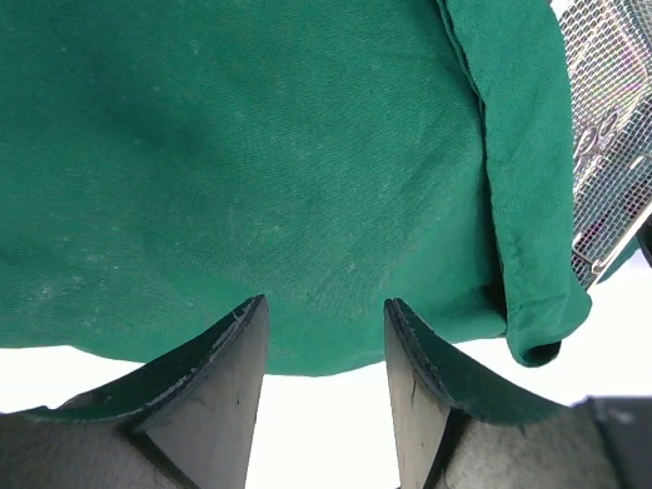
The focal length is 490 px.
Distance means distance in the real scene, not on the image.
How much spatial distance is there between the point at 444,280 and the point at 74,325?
201mm

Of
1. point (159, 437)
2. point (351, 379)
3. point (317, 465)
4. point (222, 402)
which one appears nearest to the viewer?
point (159, 437)

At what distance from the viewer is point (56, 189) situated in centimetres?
17.4

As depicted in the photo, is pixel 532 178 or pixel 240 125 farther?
pixel 532 178

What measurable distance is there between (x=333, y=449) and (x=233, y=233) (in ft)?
1.18

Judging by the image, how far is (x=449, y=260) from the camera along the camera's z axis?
0.939ft

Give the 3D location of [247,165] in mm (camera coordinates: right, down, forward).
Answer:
(-30, -30, 189)

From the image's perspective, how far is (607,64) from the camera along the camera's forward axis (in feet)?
1.19

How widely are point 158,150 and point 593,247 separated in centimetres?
42.6

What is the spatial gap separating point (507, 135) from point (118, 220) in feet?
0.52

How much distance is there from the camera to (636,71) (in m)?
0.40

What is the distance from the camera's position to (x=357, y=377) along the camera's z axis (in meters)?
0.43

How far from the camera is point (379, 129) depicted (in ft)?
0.64

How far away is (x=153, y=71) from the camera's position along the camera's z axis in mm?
165

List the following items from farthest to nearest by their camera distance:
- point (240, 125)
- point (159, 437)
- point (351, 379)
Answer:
point (351, 379)
point (240, 125)
point (159, 437)

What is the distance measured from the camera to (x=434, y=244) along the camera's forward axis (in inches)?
9.30

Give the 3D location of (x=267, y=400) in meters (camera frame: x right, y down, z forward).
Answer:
(-0.043, 0.114, 0.360)

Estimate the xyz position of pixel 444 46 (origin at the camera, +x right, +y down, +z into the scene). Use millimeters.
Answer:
(44, -74, 182)

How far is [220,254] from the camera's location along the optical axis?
20.6 cm

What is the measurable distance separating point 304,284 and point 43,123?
11.5 centimetres

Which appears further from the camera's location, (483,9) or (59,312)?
(59,312)

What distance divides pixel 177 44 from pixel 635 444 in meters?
0.17

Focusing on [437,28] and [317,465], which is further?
[317,465]
